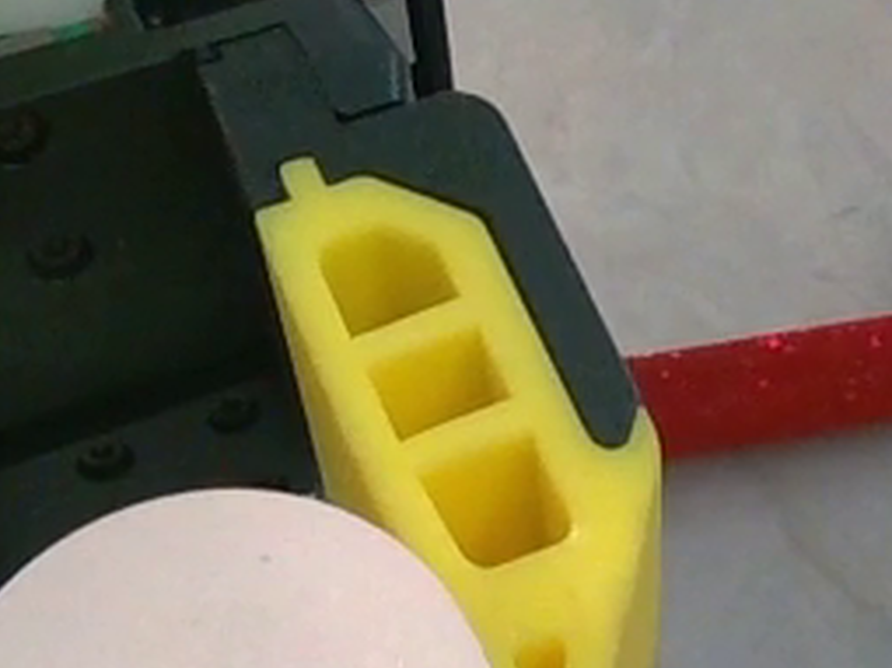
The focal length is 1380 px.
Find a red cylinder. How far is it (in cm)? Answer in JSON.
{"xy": [823, 379], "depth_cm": 49.1}
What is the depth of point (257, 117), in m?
0.13
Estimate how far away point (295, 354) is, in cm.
12.5
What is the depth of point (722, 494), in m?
0.50
